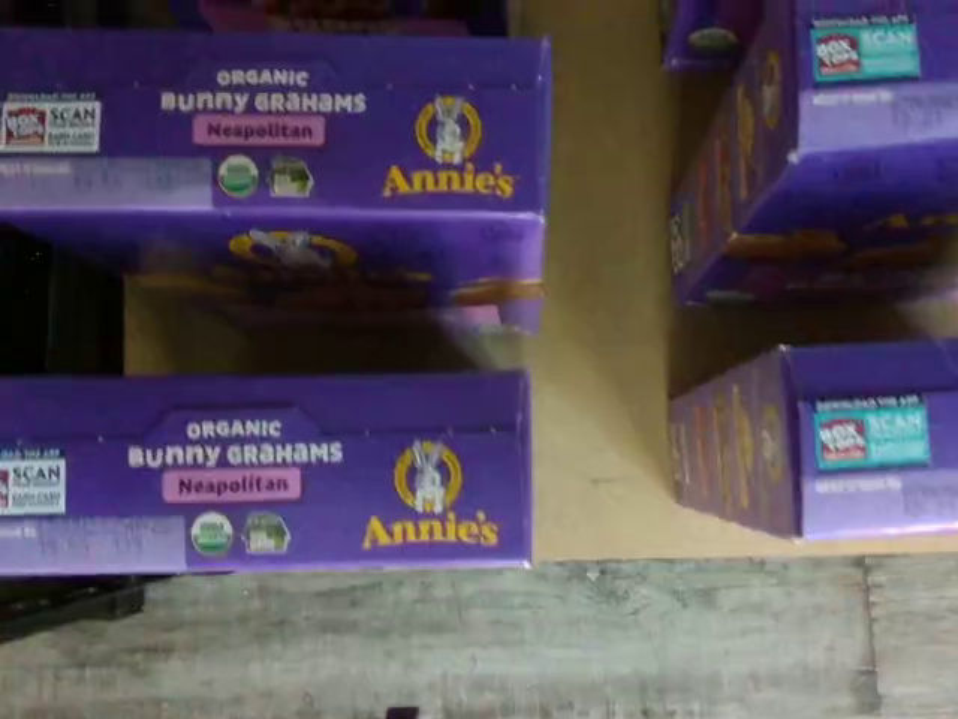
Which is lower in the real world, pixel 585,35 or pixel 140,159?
pixel 585,35
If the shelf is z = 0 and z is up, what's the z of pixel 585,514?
0.0 inches
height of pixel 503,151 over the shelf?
7.9 inches
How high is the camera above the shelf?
16.1 inches
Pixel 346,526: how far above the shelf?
7.9 inches
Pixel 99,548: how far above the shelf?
7.9 inches
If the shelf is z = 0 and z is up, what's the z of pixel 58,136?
7.9 inches
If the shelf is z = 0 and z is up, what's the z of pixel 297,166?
8.0 inches
